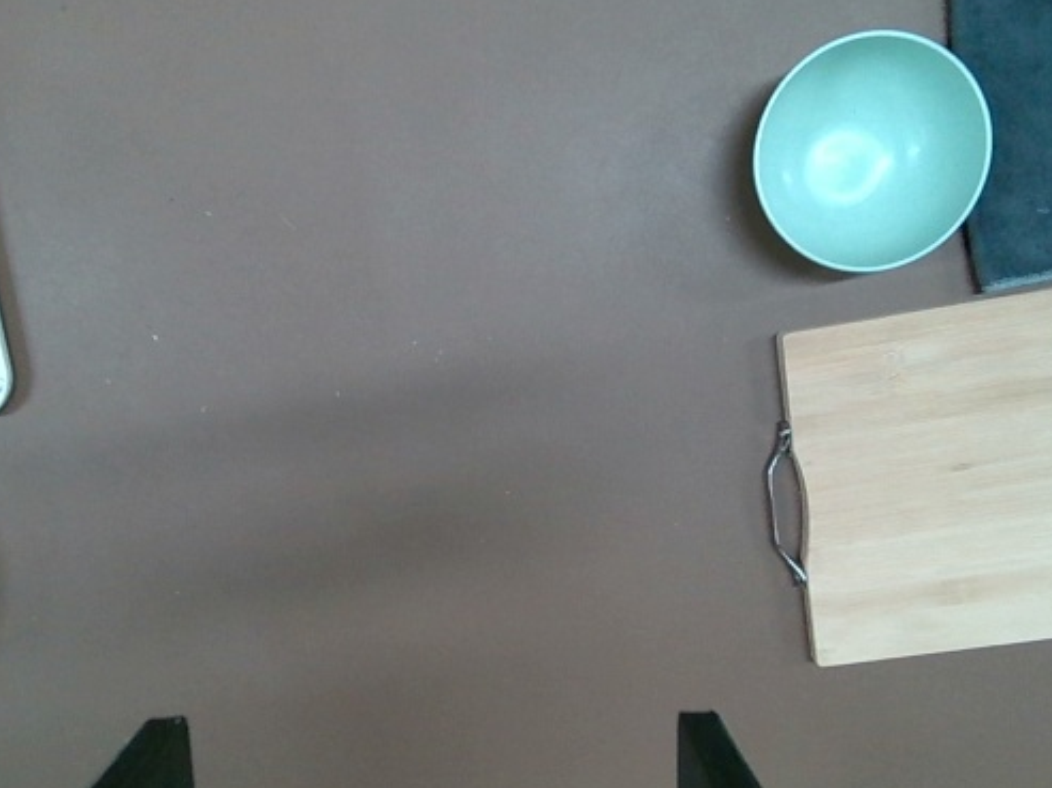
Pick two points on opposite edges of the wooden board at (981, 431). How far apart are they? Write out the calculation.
True size ≈ 23.5 cm
Opposite edges: (966, 304), (1007, 643)
Size in pixels = √((1007 − 966)² + (643 − 304)²) = 341 px
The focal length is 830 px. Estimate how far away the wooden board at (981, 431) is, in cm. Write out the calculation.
Depth = focal length × true size ÷ size in pixels = 830 × 23.5 ÷ 341 = 57.2 cm
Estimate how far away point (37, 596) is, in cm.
62.0
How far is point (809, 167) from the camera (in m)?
0.51
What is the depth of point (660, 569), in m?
0.58
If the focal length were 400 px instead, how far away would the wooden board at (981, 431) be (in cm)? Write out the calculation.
Depth = focal length × true size ÷ size in pixels = 400 × 23.5 ÷ 341 = 27.6 cm
